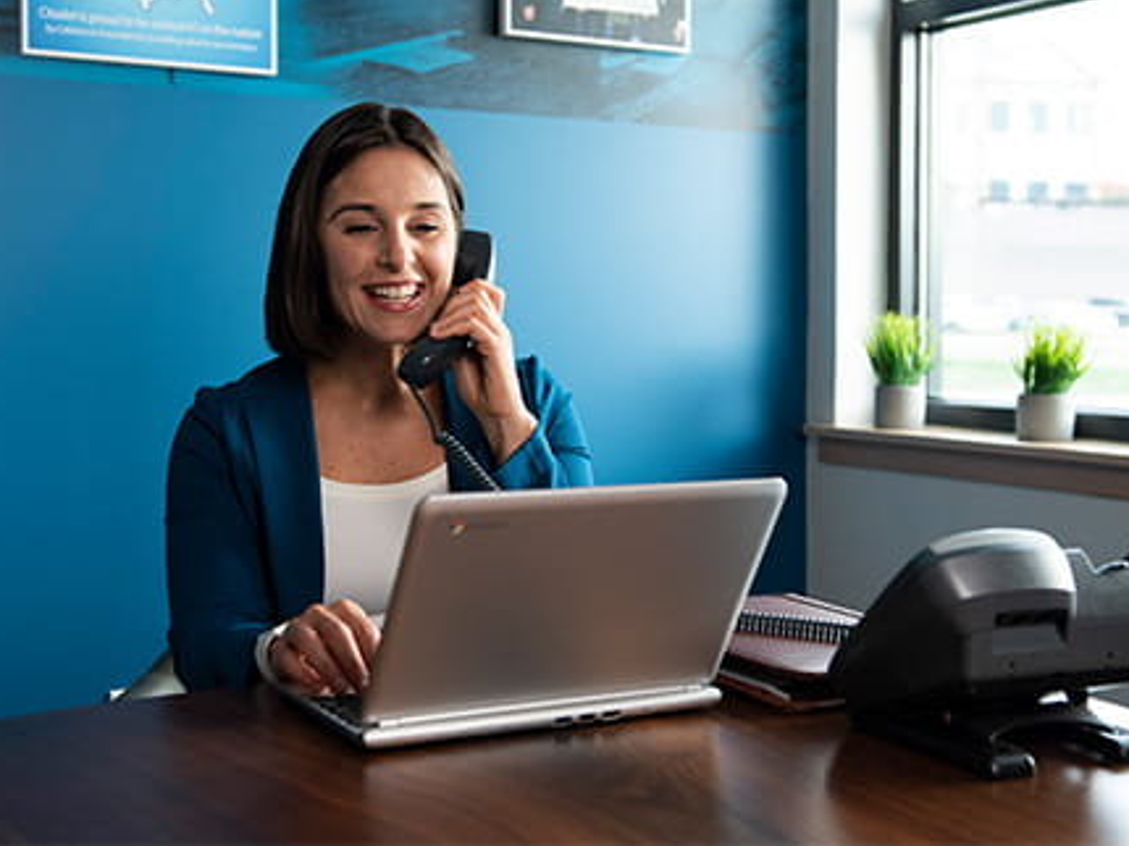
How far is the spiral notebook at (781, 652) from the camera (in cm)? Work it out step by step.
Endpoints: (719, 673), (841, 701)
True size ≈ 13.1 cm
Size in the image = √((841 - 719)² + (701 - 673)²) = 125 px
Focal length ≈ 1430 px
Depth = focal length · true size / size in the image = 1430 · 13.1 / 125 = 149.9 cm
